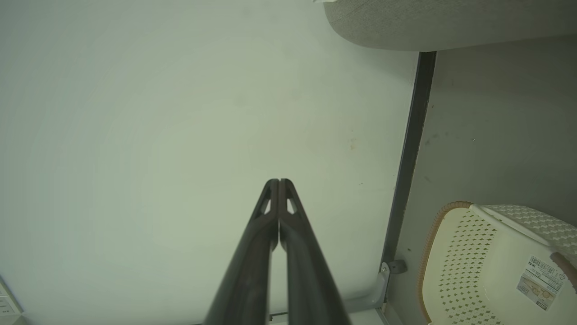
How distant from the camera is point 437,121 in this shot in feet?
1.909

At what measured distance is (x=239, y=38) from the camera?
0.480 meters

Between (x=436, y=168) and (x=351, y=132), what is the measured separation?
0.259 metres

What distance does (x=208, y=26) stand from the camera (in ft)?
1.515

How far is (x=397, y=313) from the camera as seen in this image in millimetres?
838

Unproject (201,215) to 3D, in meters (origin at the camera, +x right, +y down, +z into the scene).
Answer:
(-0.268, 0.109, 0.656)

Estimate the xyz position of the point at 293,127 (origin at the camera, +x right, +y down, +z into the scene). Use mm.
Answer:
(8, -140, 584)

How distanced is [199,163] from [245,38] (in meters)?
0.326

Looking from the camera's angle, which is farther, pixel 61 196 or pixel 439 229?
pixel 61 196

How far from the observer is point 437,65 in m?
0.555

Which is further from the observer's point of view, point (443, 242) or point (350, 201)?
point (350, 201)

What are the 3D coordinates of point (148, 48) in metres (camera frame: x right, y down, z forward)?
(-0.309, -0.286, 0.459)

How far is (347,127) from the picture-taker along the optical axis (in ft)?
1.986

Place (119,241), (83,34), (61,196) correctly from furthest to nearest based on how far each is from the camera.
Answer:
(119,241)
(61,196)
(83,34)

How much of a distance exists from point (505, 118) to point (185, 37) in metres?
0.688

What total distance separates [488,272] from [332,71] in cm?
59.3

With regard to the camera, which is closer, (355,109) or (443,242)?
(443,242)

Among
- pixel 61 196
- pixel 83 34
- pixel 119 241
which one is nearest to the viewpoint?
pixel 83 34

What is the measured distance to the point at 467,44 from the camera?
1.134 ft

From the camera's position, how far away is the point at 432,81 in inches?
22.68

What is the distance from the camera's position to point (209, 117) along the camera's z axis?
0.543 m

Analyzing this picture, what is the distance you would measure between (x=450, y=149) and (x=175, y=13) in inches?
28.30

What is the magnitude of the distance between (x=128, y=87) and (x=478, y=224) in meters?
0.815
